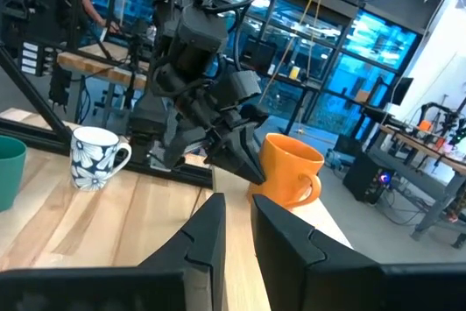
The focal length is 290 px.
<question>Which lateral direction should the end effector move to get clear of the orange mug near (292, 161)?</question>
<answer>Left.</answer>
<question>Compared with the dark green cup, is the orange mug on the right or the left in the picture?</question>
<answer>Right.</answer>
